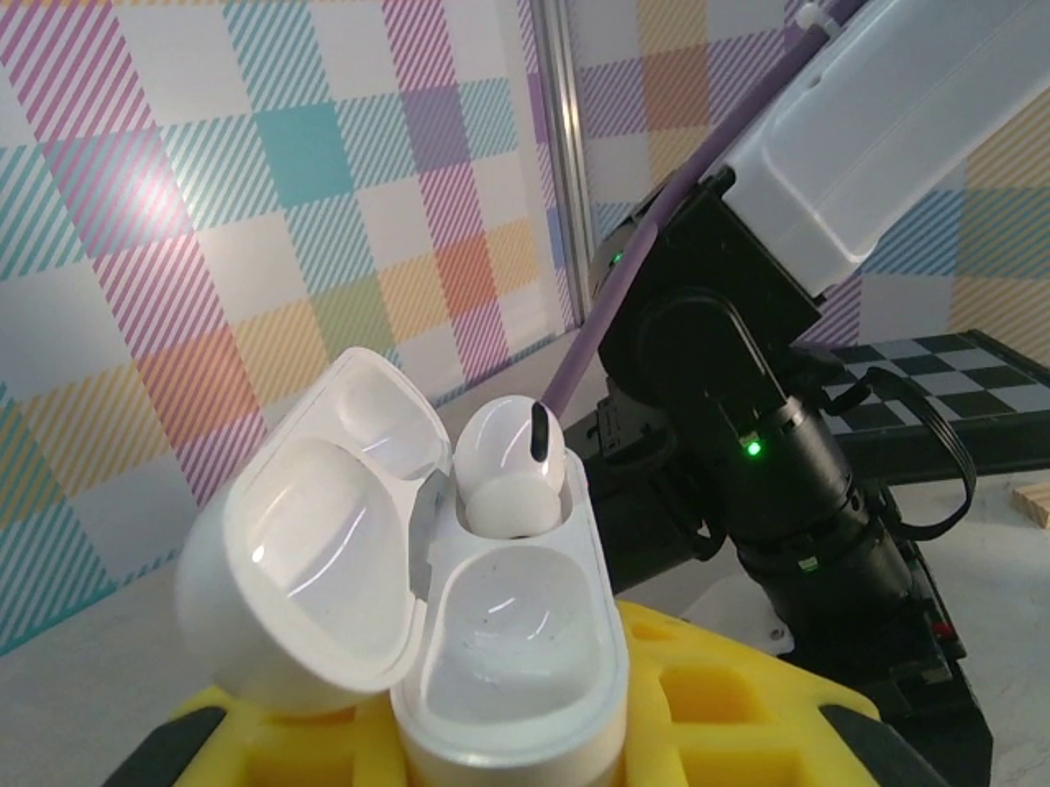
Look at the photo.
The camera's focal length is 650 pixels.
open gripper how much for the lid?
Answer: ~2.3 centimetres
Identify the one closer to the camera: the lid or the chessboard at (990,389).
Answer: the lid
whats closer to the camera the seated earbud or the white charging case
Answer: the white charging case
At what distance from the camera does the wooden block appear?
Answer: ~42.6 centimetres
